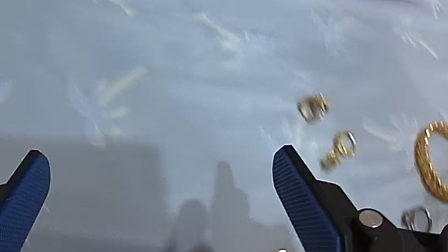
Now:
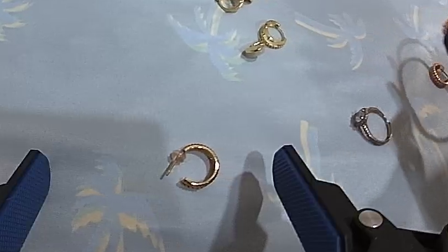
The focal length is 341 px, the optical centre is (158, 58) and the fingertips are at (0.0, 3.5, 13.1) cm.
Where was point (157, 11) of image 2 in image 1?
[248, 121]
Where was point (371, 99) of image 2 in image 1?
[418, 195]
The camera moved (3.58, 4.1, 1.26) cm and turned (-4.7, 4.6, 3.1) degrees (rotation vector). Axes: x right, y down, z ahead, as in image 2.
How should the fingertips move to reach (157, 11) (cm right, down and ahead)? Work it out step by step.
Same point in image 1: (248, 121)
Lens distortion: small
Without the rotation = (248, 121) rotated by (4.7, -4.6, -3.1) degrees = (221, 88)
Disparity in y = 88 − 11 = 77 px
Pixels from centre = 88 − 58 = 30 px
Depth = (focal length × move down − pixels from centre × move ahead) ÷ disparity = (341 × 4.1 − 30 × 1.26) ÷ 77 = (1398.1 − 37.8) ÷ 77 = 1360.3 ÷ 77 = 17.7 cm
Right of the camera = (x − centre x) × depth ÷ focal length = (157 − 158) × 17.7 ÷ 341 = -0.1 cm
Down from the camera = (y − centre y) × depth ÷ focal length = (11 − 58) × 17.7 ÷ 341 = -2.4 cm
From the fingertips = (right, down, depth) − fingertips = (-0.1, -2.4, 17.7) − (0.0, 3.5, 13.1) = (-0.1, -5.9, 4.6) cm
Between the fingers? no
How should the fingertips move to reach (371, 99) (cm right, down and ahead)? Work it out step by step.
Same point in image 1: (418, 195)
Lens distortion: too large to triangulate
Depth ≈ 15.4 cm
Right of the camera ≈ 11.2 cm
Down from the camera ≈ 2.2 cm
From the fingertips = (right, down, depth) − fingertips = (11.2, 2.2, 15.4) − (0.0, 3.5, 13.1) = (11.2, -1.3, 2.3) cm
Between the fingers? no
